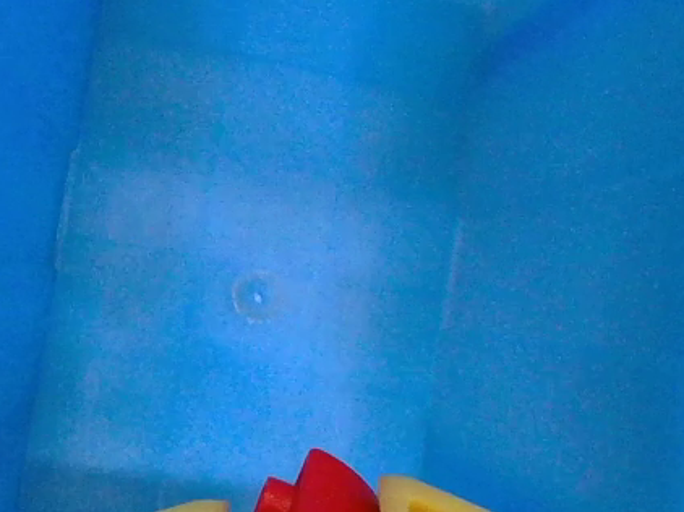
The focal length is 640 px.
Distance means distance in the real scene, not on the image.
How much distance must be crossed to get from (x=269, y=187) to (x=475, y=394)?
90 mm

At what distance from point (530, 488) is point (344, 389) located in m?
0.071

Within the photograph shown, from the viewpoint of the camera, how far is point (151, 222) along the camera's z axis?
19.4 centimetres

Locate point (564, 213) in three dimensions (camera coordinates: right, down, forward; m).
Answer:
(0.054, -0.010, 0.161)

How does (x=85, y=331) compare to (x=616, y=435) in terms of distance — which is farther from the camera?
(x=85, y=331)

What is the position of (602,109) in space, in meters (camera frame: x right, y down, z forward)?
(0.061, -0.035, 0.156)

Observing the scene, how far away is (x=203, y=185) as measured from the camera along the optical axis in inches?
7.81

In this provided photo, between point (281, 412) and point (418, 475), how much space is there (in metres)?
0.051

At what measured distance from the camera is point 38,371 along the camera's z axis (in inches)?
7.09

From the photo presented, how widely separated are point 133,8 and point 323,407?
5.51 inches

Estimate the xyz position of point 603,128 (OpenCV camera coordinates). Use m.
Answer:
(0.061, -0.030, 0.154)

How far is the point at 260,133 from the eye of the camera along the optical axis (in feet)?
0.668

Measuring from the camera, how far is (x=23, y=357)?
16.2 centimetres

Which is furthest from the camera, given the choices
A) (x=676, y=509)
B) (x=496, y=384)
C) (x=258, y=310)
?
(x=258, y=310)

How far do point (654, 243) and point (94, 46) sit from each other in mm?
163

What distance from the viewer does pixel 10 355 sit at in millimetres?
150

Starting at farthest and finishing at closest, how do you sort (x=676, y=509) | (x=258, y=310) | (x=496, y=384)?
(x=258, y=310)
(x=496, y=384)
(x=676, y=509)

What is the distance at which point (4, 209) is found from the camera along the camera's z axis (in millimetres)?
133

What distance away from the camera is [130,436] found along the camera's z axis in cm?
18.9

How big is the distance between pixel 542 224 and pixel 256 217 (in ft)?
0.280

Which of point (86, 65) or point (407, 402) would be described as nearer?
point (86, 65)

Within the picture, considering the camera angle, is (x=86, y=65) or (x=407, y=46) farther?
(x=407, y=46)

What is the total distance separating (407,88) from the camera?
216 millimetres
